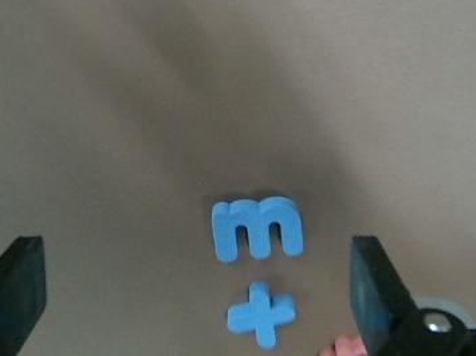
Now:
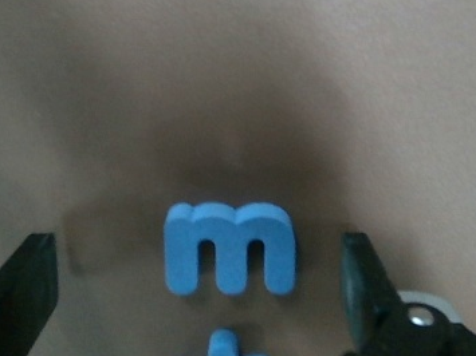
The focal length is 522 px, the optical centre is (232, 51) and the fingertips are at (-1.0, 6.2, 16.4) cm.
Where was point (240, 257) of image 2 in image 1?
[265, 234]
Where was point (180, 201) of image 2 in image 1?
[220, 199]
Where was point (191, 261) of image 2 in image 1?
[231, 240]
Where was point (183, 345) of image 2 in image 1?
[231, 293]
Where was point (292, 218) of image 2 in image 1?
[298, 205]
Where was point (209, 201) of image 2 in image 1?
[240, 198]
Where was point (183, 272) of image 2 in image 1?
[227, 248]
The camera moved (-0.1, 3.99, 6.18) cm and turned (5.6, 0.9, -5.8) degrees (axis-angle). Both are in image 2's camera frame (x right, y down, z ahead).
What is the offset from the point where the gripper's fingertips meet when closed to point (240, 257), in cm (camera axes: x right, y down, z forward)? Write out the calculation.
In image 1: (265, 234)
Lens distortion: small
Corrected for the turn = (265, 234) rotated by (-5.6, -0.9, 5.8) degrees = (236, 295)
Shift in y = 295 - 257 = 38 px
Pixels from centre = 295 - 51 = 244 px
Depth = (focal length * move down - pixels from centre * move ahead) / shift = (522 * 3.99 - 244 * 6.18) / 38 = (2082.78 - 1507.92) / 38 = 574.86 / 38 = 15.1 cm
Right of the camera = (x - centre x) * depth / focal length = (240 - 232) * 15.1 / 522 = 0.2 cm
Down from the camera = (y - centre y) * depth / focal length = (257 - 51) * 15.1 / 522 = 6.0 cm
Offset = (right, down, depth) - fingertips = (0.2, 6.0, 15.1) - (-1.0, 6.2, 16.4) = (1.2, -0.2, -1.3) cm
Between the fingers? yes
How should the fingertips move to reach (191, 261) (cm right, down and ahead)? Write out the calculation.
In image 1: (231, 240)
Lens distortion: small
Corrected for the turn = (231, 240) rotated by (-5.6, -0.9, 5.8) degrees = (200, 298)
Shift in y = 298 - 261 = 37 px
Pixels from centre = 298 - 51 = 247 px
Depth = (focal length * move down - pixels from centre * move ahead) / shift = (522 * 3.99 - 247 * 6.18) / 37 = (2082.78 - 1526.46) / 37 = 556.32 / 37 = 15.0 cm
Right of the camera = (x - centre x) * depth / focal length = (191 - 232) * 15.0 / 522 = -1.2 cm
Down from the camera = (y - centre y) * depth / focal length = (261 - 51) * 15.0 / 522 = 6.0 cm
Offset = (right, down, depth) - fingertips = (-1.2, 6.0, 15.0) - (-1.0, 6.2, 16.4) = (-0.2, -0.2, -1.4) cm
Between the fingers? yes
